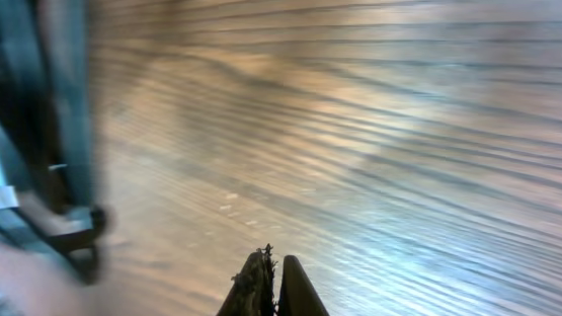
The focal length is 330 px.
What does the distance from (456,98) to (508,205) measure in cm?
4.6

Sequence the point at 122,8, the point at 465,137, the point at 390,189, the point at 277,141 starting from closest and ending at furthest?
the point at 465,137 → the point at 390,189 → the point at 277,141 → the point at 122,8

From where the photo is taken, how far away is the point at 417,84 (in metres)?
0.130

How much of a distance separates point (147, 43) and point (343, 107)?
13.4cm

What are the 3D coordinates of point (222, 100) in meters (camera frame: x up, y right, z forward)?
(0.032, -0.033, 0.184)

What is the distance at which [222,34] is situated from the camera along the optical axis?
0.564 ft

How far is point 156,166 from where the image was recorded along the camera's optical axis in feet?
0.758

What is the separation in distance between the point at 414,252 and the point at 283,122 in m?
0.087

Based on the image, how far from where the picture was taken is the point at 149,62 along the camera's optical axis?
0.676 ft

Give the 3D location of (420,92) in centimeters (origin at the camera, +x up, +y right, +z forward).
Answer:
(2.6, 5.6, 13.0)

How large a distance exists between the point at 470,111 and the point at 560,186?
40 mm

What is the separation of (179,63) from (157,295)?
197 millimetres

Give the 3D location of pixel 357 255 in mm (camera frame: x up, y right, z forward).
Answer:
(-49, 39, 166)

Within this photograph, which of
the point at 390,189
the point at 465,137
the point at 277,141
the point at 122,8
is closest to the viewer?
the point at 465,137

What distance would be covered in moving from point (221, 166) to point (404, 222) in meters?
0.107

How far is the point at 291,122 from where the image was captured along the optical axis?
0.165 m

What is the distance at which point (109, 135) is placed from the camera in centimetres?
25.0

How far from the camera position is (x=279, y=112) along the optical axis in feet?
0.547

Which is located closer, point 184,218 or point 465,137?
point 465,137

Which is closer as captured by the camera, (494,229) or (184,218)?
(494,229)

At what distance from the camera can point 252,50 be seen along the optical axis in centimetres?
16.5

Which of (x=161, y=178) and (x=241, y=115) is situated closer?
(x=241, y=115)

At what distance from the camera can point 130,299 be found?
0.306 metres
